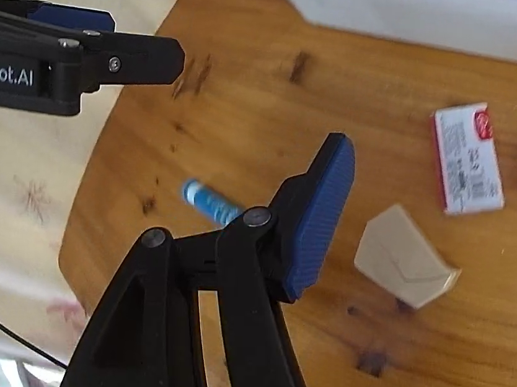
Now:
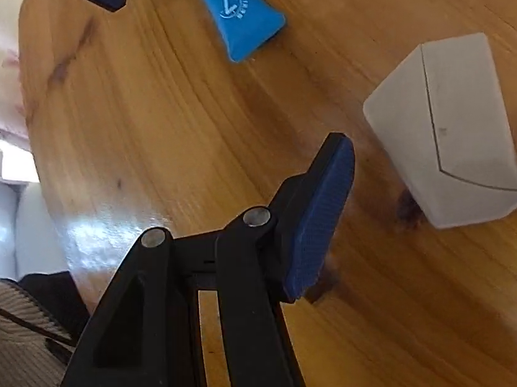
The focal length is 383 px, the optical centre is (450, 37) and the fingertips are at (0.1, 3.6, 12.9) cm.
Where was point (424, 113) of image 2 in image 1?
[385, 256]
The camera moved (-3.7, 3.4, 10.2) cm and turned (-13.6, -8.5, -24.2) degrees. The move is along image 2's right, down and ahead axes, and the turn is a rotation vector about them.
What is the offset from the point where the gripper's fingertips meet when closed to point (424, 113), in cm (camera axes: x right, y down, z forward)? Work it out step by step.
Same point in image 1: (385, 256)
Lens distortion: too large to triangulate
Estimated depth ≈ 11.5 cm
Right of the camera = (x - centre x) × depth / focal length = (424 - 450) × 11.5 / 383 = -0.8 cm
Down from the camera = (y - centre y) × depth / focal length = (113 - 37) × 11.5 / 383 = 2.3 cm
From the fingertips = (right, down, depth) - fingertips = (-0.8, 2.3, 11.5) - (0.1, 3.6, 12.9) = (-0.9, -1.3, -1.4) cm
Between the fingers? maybe
